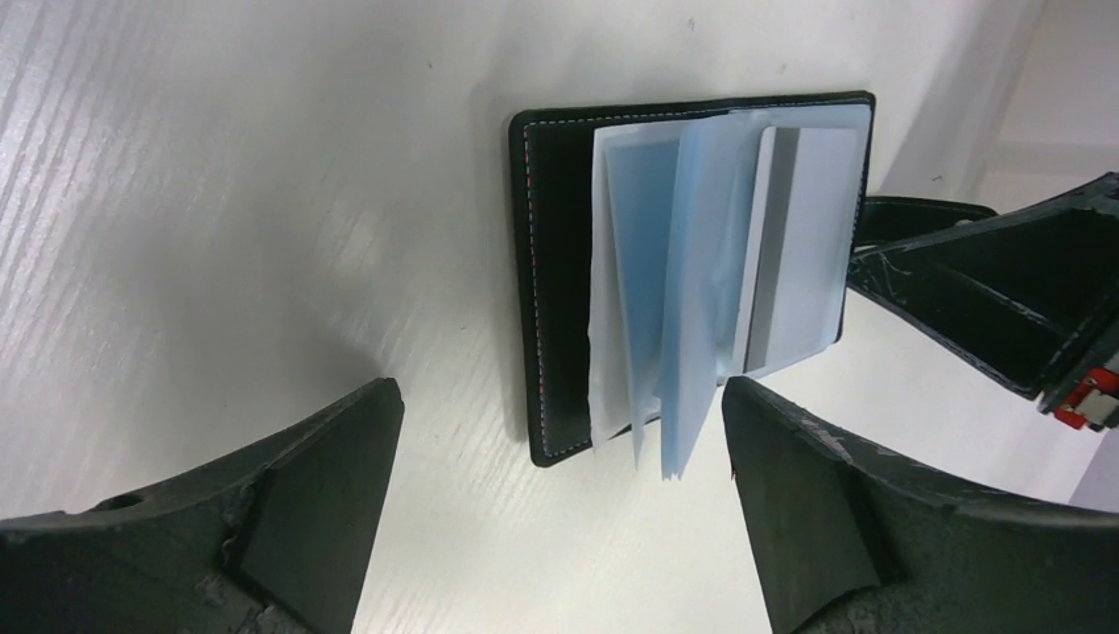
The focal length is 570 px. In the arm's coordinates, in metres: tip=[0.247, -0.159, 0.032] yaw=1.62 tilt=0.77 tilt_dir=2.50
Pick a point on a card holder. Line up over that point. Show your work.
Card holder: pixel (549, 132)
Spot straight below the gripper: (522, 363)
Offset right in the image: about 0.007 m
Offset up in the image: about 0.064 m
Image right, in the arm's axes = (cos(yaw), sin(yaw)) = (cos(1.62), sin(1.62)) = (-0.049, 0.999)
Image up, in the arm's axes = (-sin(yaw), cos(yaw)) = (-0.999, -0.049)
Move = offset right * image right + offset up * image up = 0.007 * (-0.049, 0.999) + 0.064 * (-0.999, -0.049) = (-0.064, 0.004) m
Goal = tip + move = (0.247, -0.159) + (-0.064, 0.004) = (0.183, -0.155) m
Distance to move = sqrt((-0.064)^2 + 0.004^2) = 0.064 m
Already lined up (within 0.02 m)? 0.064 >= 0.02, so no
